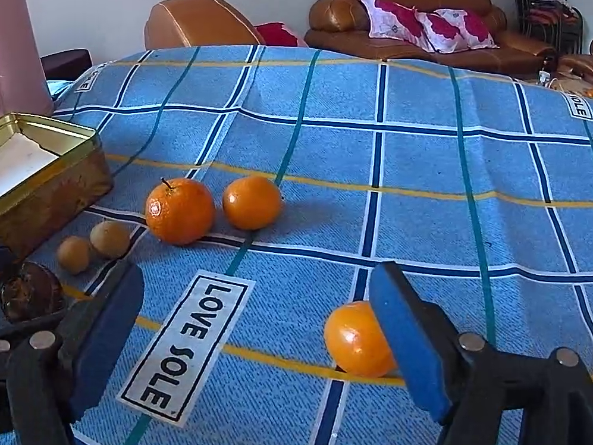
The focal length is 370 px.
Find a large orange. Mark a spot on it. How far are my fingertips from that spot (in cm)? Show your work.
Where the fingertips would meet: at (257, 269), depth ≈ 12.9 cm
Large orange: at (179, 206), depth ≈ 22.7 cm
Forward = object depth - fingertip depth = 22.7 - 12.9 = 9.8 cm
Right of the fingertips ≈ -4.8 cm
Down from the fingertips ≈ -1.3 cm
Straight-line distance = √(forward² + right² + down²) = √(9.8² + (-4.8)² + (-1.3)²) = 11.0 cm
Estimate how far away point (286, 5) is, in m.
2.536
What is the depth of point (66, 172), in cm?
25.9
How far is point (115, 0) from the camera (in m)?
2.151
